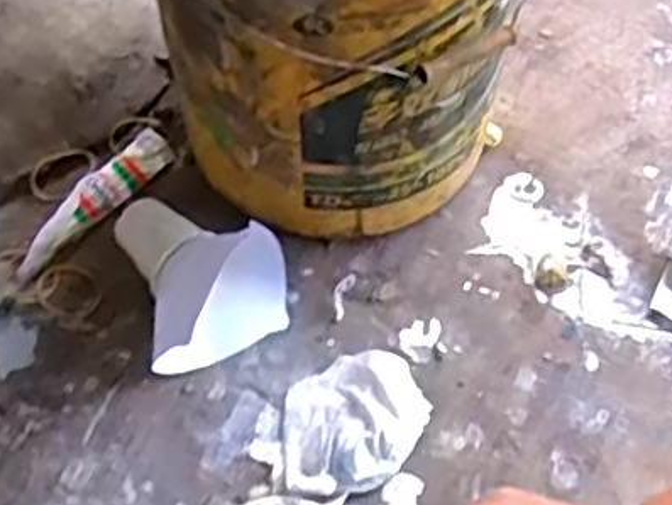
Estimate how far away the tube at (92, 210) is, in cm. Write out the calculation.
Opposite edges: (15, 273), (169, 145)
True size ~ 17.0 cm
Size in the image = sqrt((169 - 15)**2 + (273 - 145)**2) = 200 px
Focal length ~ 960 px
Distance = focal length * true size / size in the image = 960 * 17.0 / 200 = 81.6 cm
